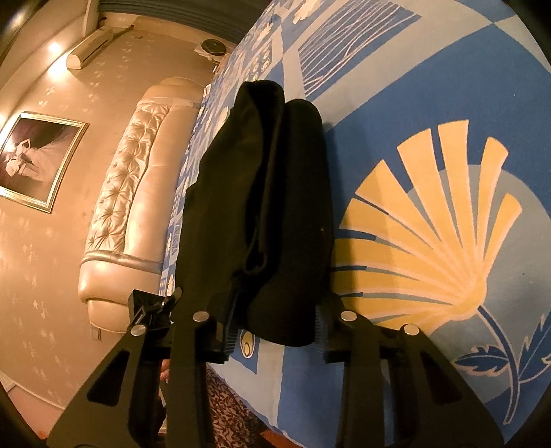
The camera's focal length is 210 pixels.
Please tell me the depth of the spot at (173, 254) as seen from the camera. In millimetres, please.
The camera is 832 mm from the spot at (173, 254).
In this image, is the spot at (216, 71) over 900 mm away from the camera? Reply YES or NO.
YES
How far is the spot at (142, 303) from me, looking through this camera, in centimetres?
31.3 cm or so.
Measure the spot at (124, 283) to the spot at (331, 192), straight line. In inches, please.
My estimate is 47.4 in.
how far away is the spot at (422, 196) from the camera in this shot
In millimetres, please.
About 83 mm from the camera.
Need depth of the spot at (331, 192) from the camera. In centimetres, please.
I'd say 13.7 cm.
